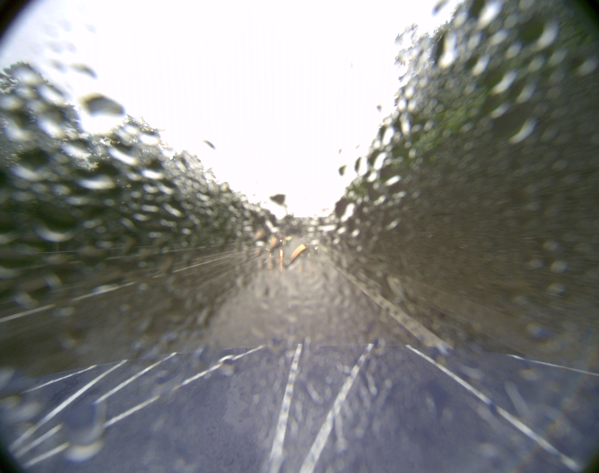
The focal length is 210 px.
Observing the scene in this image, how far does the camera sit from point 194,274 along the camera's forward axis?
9.95 m

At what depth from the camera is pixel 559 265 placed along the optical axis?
2854mm

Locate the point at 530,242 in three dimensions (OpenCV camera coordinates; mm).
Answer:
(3585, 63, 3285)

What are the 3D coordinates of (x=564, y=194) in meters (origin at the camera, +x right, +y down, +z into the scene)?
(3.73, -0.63, 2.97)

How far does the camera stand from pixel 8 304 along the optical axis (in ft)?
17.6

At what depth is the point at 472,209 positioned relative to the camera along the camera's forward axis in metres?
4.63

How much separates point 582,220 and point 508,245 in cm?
92

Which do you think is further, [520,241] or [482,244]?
[482,244]

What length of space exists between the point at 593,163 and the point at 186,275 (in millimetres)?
11923

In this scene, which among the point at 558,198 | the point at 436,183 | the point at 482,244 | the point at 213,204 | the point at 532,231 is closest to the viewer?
the point at 558,198

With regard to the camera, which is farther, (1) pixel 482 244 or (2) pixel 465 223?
(2) pixel 465 223

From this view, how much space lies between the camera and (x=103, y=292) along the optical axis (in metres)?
6.99

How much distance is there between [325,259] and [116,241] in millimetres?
24404

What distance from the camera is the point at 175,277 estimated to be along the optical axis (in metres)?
9.24

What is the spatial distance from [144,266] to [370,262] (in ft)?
36.5

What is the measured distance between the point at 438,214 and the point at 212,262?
13691mm

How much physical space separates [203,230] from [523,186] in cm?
3743

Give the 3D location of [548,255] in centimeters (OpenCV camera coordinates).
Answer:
(357, 23, 303)

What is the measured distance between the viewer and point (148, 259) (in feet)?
35.3

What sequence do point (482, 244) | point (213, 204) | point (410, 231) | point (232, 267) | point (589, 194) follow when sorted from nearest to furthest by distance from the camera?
point (589, 194)
point (482, 244)
point (410, 231)
point (232, 267)
point (213, 204)

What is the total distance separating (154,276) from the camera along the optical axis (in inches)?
384

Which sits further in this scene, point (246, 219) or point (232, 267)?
point (246, 219)

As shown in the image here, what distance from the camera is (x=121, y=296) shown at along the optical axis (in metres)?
6.55
